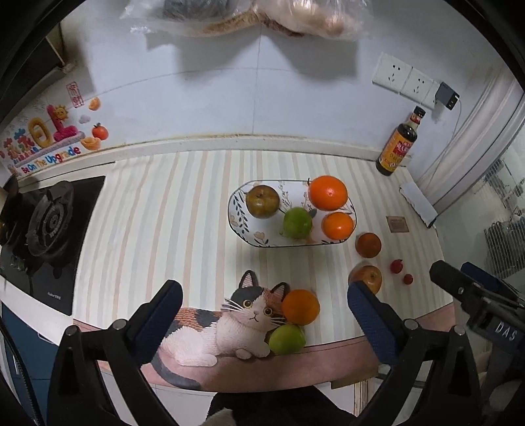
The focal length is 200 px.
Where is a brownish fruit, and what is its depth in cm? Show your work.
Pixel: (263, 200)
Opposite edges: (245, 201), (279, 201)
Size in the image = 279 - 245 = 34 px
Actual size ~ 6.5 cm
Distance from the camera = focal length * actual size / size in the image = 200 * 6.5 / 34 = 38.2 cm
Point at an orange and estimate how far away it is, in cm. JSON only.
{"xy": [299, 306], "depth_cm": 29.7}
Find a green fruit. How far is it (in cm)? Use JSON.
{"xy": [287, 339], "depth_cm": 27.6}
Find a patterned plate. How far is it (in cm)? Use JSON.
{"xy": [259, 232], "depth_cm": 40.0}
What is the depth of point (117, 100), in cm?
32.4
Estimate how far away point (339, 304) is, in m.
0.351
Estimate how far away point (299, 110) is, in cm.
42.7
